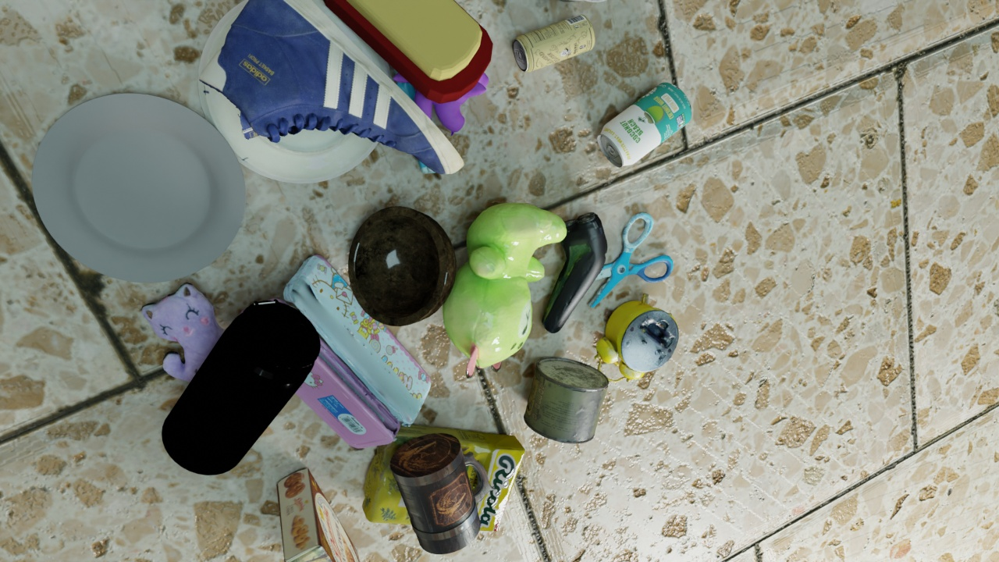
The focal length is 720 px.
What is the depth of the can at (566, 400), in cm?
87.0
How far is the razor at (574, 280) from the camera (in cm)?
84.6
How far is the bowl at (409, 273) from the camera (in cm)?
74.7
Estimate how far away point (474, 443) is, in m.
0.849
